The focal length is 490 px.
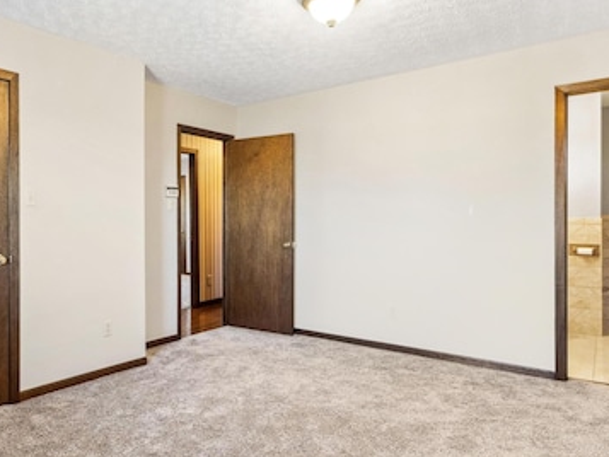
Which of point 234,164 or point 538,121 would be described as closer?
point 538,121

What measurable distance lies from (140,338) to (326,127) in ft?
9.09

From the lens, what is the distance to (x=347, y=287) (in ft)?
16.3

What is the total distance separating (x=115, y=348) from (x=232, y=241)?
7.13 feet

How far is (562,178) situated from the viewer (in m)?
4.04

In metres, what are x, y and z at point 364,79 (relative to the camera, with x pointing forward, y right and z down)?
(4.86, 0.52, -1.41)

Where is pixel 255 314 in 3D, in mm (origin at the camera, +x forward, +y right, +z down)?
(5419, -578, 959)

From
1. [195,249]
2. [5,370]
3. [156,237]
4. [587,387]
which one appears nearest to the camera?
[5,370]

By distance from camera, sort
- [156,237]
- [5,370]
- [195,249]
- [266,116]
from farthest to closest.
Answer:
[195,249] > [266,116] > [156,237] > [5,370]

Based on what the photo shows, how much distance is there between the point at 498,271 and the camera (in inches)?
168

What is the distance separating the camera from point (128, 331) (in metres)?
3.82

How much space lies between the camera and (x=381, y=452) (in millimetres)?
2603

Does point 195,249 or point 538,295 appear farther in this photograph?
point 195,249

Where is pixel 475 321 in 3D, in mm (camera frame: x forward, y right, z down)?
(4360, 1364, 777)

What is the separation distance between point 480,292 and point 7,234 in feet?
12.0

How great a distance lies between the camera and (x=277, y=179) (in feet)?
17.5

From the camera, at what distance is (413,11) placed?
10.9 feet

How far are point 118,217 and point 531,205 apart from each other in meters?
3.22

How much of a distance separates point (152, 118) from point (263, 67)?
1188mm

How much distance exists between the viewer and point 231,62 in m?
4.10

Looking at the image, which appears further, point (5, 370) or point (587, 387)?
point (587, 387)

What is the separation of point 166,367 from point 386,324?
207 cm

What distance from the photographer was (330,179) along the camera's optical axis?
5106 millimetres
